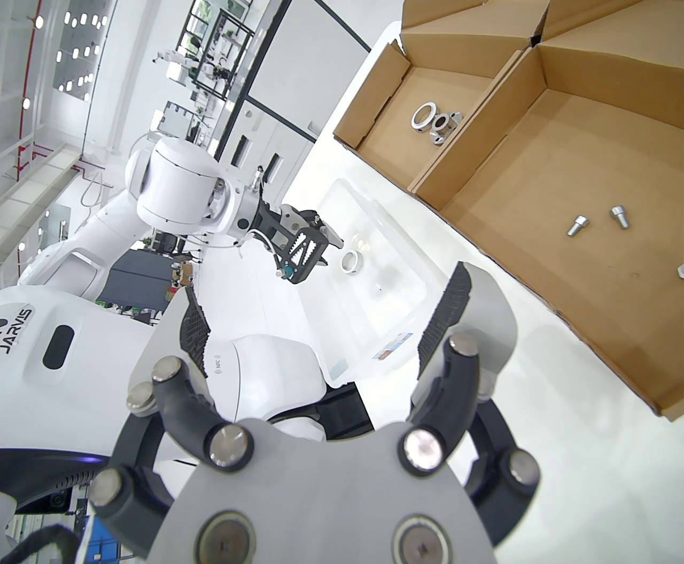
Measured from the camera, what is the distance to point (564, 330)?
0.235 m

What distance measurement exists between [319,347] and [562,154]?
1.296 feet

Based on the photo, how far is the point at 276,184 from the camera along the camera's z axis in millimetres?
1087

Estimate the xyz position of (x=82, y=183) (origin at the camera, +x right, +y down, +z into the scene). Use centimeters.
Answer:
(-530.4, -193.7, 542.8)

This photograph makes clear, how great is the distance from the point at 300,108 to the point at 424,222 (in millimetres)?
785

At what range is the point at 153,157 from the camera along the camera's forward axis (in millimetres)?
287

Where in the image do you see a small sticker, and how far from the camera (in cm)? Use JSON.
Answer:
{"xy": [394, 345], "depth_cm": 33.2}

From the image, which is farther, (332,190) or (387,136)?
(387,136)

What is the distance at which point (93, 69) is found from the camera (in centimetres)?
474.6

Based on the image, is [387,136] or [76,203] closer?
[387,136]

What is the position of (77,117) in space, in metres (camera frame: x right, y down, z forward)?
(-5.200, -3.280, 5.090)

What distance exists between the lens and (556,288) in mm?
247

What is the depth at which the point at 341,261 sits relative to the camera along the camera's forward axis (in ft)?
1.731

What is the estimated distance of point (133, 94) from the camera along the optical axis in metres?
5.175

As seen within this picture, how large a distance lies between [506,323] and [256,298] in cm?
288.6

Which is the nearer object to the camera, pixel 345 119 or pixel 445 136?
pixel 445 136

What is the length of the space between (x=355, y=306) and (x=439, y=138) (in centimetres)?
32.7

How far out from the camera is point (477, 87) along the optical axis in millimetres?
379

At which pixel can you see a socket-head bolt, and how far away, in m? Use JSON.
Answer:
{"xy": [577, 226], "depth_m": 0.239}
